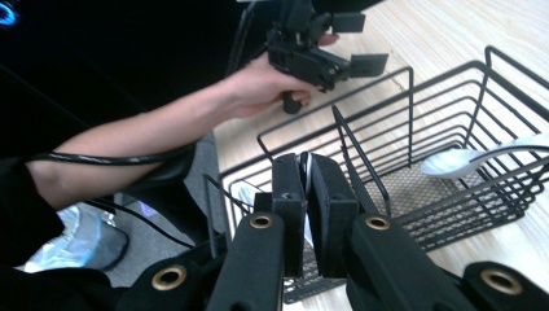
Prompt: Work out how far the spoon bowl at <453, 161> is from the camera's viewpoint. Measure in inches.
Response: about 9.1in

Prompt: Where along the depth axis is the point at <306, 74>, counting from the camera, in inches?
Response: about 12.0in

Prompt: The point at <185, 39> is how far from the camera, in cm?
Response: about 109.9cm

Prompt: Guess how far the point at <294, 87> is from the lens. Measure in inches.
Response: about 12.9in

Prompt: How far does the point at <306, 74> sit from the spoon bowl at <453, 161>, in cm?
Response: about 16.4cm

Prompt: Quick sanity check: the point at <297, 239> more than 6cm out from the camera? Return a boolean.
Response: true

